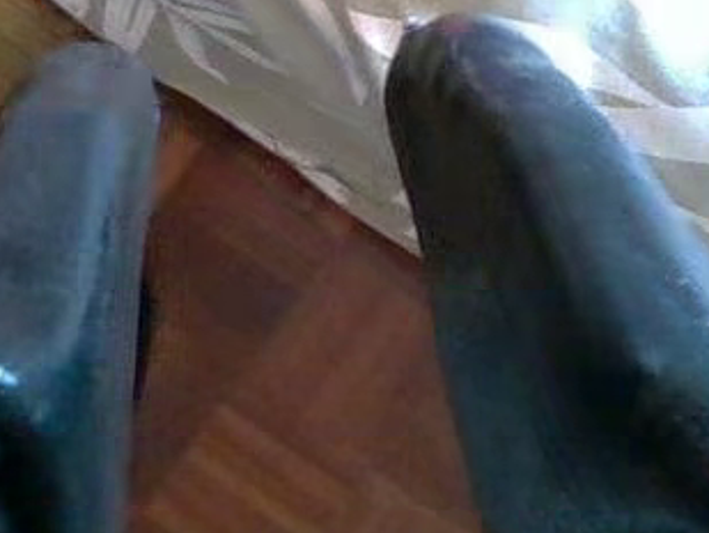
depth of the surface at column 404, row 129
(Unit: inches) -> 3.8 inches.
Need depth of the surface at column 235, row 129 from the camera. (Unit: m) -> Somewhere near 0.697 meters.
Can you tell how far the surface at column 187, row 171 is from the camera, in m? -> Looks like 0.695 meters.
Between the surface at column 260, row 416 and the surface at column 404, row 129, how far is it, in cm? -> Around 66.5 centimeters.
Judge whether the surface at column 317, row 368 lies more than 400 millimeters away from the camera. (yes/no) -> yes
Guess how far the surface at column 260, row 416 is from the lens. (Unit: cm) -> Around 74.3 centimeters.
